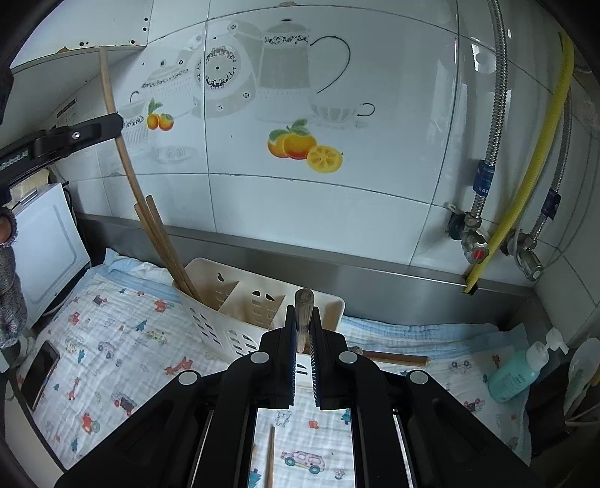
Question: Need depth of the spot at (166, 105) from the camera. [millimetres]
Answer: ~260 millimetres

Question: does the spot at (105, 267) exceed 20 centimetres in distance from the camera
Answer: yes

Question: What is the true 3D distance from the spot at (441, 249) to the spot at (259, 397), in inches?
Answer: ~13.5 inches

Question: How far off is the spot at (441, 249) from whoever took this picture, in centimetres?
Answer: ~31.2 centimetres

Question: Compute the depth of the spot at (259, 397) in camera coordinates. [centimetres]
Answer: ~6.7 centimetres

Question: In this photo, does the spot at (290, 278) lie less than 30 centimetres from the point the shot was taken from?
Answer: no

